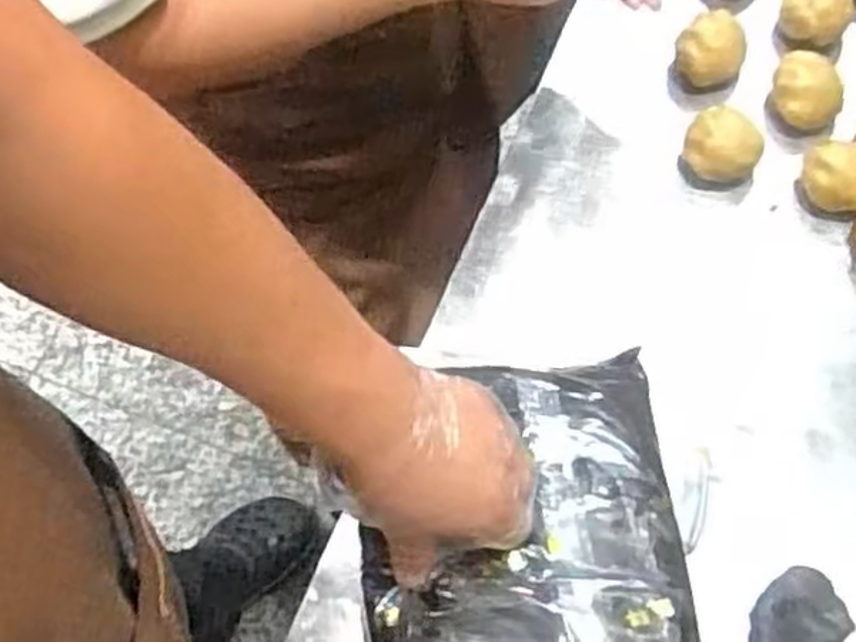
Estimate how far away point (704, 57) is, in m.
0.741
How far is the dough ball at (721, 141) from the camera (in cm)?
72.3
